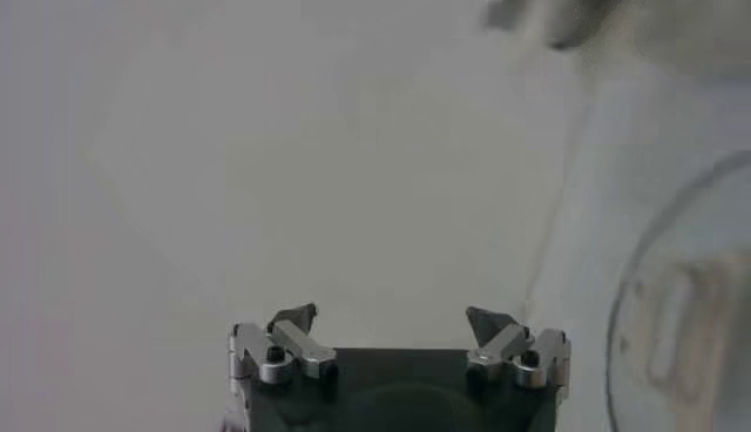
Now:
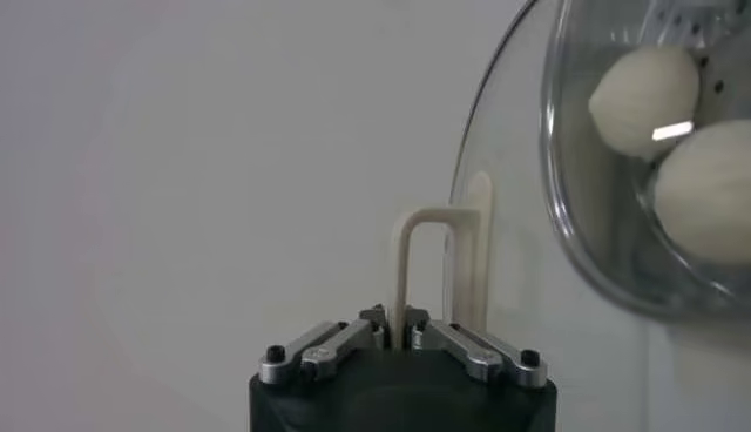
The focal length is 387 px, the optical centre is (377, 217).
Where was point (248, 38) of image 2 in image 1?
out of view
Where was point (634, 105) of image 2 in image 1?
out of view
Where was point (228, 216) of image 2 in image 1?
[264, 21]
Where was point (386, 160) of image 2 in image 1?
out of view
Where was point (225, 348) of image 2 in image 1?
[249, 123]
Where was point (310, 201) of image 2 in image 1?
[329, 18]
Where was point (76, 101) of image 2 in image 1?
out of view
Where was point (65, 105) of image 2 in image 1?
out of view
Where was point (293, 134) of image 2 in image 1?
out of view
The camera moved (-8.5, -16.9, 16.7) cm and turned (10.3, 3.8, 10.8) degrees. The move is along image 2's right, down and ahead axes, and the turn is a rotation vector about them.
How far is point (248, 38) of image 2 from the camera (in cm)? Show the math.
Same point in image 1: out of view, so can't triangulate
Depth ≈ 53.4 cm
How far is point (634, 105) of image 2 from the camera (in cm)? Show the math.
Same point in image 1: out of view, so can't triangulate
Depth ≈ 26.3 cm
